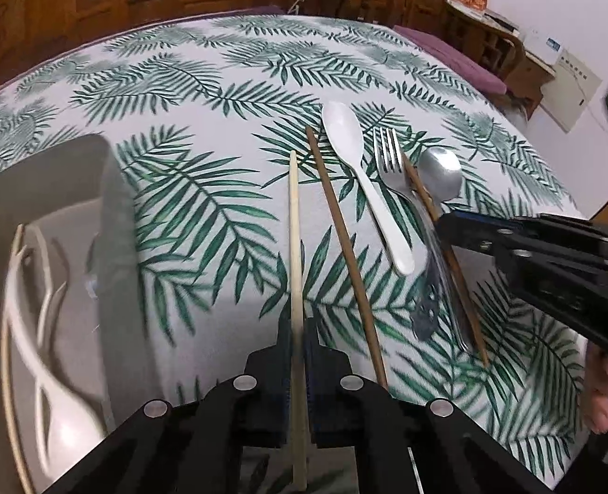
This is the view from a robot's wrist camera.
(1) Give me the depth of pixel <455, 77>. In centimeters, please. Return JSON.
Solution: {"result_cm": 40.7}
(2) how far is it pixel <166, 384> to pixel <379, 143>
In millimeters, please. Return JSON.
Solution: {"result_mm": 238}
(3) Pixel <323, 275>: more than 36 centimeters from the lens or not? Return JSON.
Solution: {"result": false}
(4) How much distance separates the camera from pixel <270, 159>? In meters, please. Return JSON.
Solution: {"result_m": 0.205}
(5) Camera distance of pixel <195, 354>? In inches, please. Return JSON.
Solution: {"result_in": 5.0}
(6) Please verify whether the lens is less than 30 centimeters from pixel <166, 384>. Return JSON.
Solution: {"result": true}
